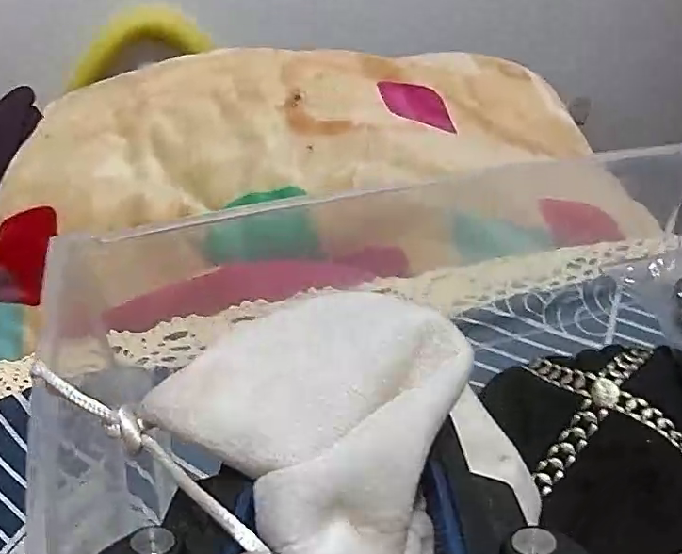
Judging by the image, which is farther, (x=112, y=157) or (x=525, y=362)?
(x=112, y=157)

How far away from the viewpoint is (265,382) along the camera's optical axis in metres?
0.099

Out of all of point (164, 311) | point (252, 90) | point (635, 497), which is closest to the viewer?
point (635, 497)

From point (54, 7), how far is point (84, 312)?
1.330 m

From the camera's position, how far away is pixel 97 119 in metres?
0.580

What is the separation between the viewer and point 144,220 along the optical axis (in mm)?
484

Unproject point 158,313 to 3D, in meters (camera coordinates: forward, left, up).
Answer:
(0.182, 0.059, -0.012)

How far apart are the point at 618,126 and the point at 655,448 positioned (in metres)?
1.971

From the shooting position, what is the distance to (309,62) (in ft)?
2.240

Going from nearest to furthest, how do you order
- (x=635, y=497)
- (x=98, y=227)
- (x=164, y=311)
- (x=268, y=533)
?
(x=268, y=533), (x=635, y=497), (x=164, y=311), (x=98, y=227)

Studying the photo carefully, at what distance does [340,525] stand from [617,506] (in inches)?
3.52

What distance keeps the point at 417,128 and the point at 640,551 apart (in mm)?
542

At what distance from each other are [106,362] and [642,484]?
6.34 inches

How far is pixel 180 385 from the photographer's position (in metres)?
0.099

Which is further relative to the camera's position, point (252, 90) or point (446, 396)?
point (252, 90)

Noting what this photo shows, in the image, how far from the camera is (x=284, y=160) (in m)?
0.540

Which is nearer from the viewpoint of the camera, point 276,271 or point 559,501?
point 559,501

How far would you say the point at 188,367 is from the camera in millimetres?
102

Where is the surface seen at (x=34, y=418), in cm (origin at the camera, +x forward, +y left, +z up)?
(10.8, 6.5, -3.0)

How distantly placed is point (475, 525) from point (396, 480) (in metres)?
0.014

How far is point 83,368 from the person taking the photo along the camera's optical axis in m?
0.145

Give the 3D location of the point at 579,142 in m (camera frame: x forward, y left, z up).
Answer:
(0.717, -0.319, 0.181)

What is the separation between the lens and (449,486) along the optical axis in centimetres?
8.9
